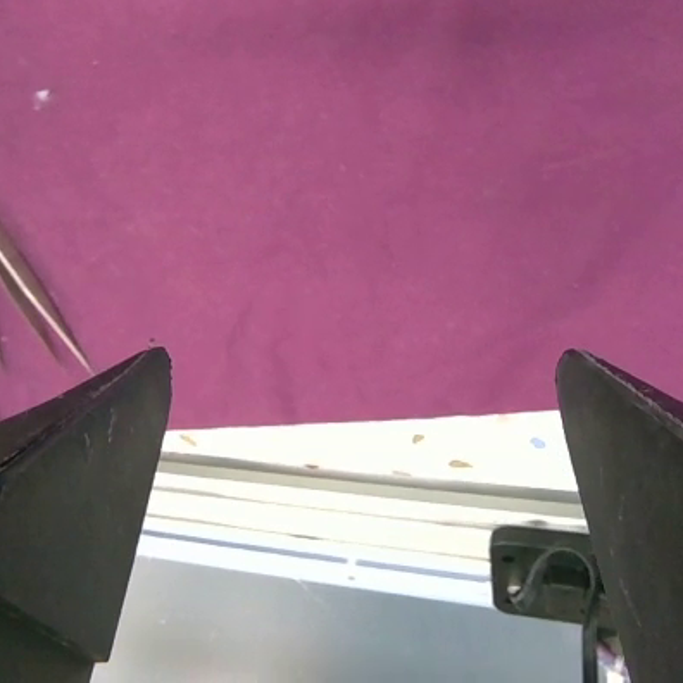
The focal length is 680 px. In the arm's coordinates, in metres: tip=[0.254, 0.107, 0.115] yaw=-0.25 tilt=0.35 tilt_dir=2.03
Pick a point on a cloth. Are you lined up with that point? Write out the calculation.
Cloth: at (392, 130)
Going straight down, the gripper lands at: (436, 162)
Gap right in the image ≈ -0.016 m
Gap up in the image ≈ 0.010 m
Image right, in the arm's axes = (cos(yaw), sin(yaw)) = (cos(-0.25), sin(-0.25)) = (0.969, -0.247)
Image up, in the arm's axes = (-sin(yaw), cos(yaw)) = (0.247, 0.969)
Move = gap right × image right + gap up × image up = -0.016 × (0.969, -0.247) + 0.010 × (0.247, 0.969) = (-0.013, 0.014) m
Goal = tip + move = (0.254, 0.107) + (-0.013, 0.014) = (0.241, 0.121) m
Distance to move = √((-0.013)² + 0.014²) = 0.019 m
Lined up (within 0.02 m)? 0.019 < 0.02, so yes
